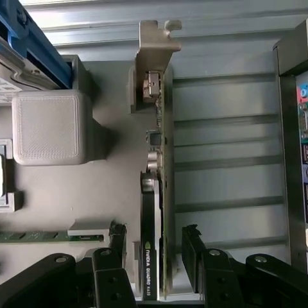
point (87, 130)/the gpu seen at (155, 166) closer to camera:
point (87, 130)
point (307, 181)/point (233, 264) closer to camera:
point (233, 264)
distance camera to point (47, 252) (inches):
9
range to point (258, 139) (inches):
10
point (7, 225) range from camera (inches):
9
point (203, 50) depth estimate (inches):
10
